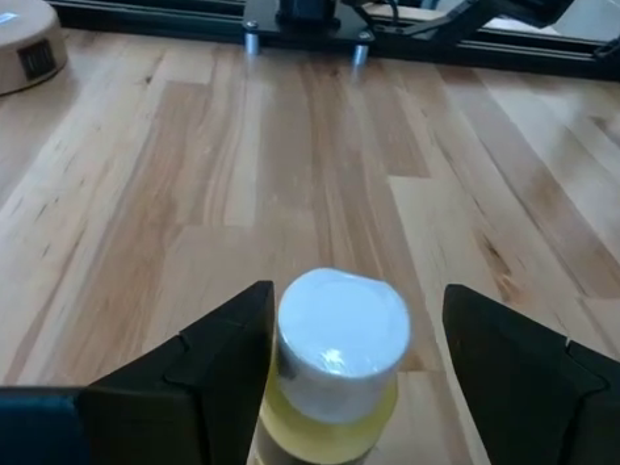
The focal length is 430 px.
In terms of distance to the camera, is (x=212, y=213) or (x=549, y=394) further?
(x=212, y=213)

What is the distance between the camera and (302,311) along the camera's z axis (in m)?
0.085

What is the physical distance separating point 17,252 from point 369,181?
0.662 feet

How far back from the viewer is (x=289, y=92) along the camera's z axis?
36.1cm

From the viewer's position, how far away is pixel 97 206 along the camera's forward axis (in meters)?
0.240

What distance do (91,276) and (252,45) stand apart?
0.282m

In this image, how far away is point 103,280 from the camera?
20.5 cm

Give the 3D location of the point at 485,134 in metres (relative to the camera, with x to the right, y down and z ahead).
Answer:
(0.145, -0.081, 0.347)

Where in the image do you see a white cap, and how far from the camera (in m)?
[339, 334], 0.081 m

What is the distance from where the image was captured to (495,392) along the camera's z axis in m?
0.080

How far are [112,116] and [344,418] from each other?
0.949 feet

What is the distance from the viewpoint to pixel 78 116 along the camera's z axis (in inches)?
11.85

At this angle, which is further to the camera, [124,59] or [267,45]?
[267,45]

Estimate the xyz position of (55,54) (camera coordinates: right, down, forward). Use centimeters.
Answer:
(-19.8, -13.9, 33.7)

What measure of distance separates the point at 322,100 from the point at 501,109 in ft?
0.550

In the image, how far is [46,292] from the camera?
197 mm

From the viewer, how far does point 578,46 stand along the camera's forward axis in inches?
18.69
